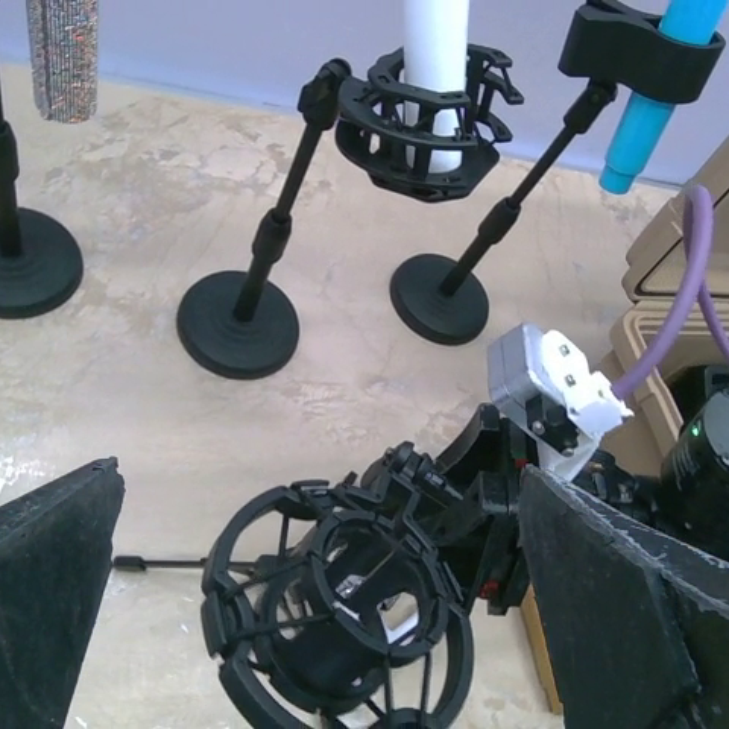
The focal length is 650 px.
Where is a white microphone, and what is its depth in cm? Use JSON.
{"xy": [63, 82], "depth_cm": 40.0}
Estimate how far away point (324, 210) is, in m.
0.706
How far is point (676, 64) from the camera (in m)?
0.423
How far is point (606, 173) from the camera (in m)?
0.506
